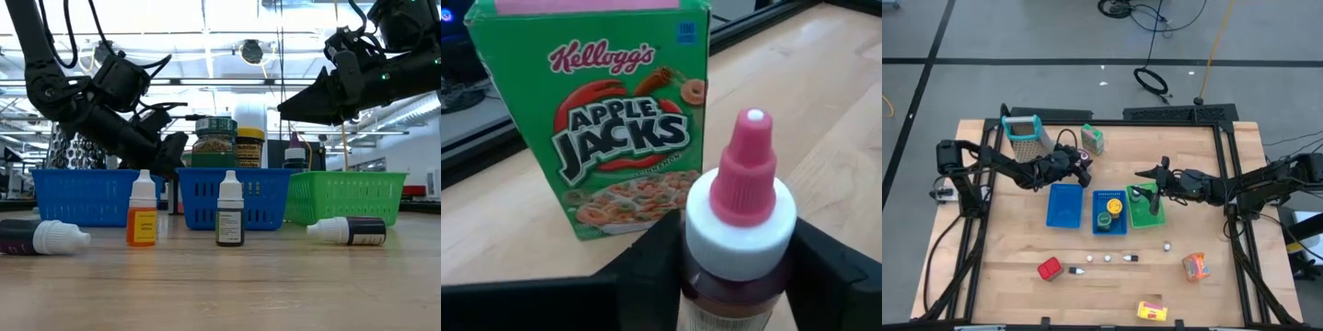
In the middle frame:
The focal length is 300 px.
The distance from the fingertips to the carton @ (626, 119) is 57 mm.
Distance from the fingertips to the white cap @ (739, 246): 40 mm.
